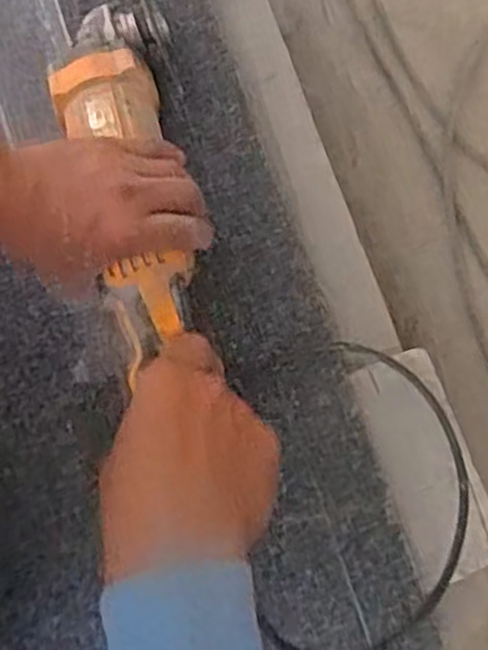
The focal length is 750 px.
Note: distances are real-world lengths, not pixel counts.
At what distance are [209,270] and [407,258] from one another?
27.4 centimetres

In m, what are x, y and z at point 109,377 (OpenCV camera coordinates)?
(-0.100, 0.034, 0.586)

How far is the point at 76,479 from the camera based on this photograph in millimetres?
586

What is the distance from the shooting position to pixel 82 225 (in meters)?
0.421

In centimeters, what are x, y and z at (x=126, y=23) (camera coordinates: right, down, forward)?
(-9.0, -23.2, 54.2)

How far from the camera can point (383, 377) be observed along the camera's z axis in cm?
61.7

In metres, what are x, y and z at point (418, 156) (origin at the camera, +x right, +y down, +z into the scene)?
(0.191, -0.185, 0.784)

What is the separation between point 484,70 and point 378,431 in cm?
44.5

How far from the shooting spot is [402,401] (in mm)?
617

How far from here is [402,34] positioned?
0.796 meters

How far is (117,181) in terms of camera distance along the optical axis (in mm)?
431

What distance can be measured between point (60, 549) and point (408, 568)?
0.822 ft

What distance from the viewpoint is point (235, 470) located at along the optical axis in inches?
14.95

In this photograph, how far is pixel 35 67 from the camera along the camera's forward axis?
1.985 feet

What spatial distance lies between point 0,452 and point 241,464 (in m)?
0.274

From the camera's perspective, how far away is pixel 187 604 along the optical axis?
0.327 metres
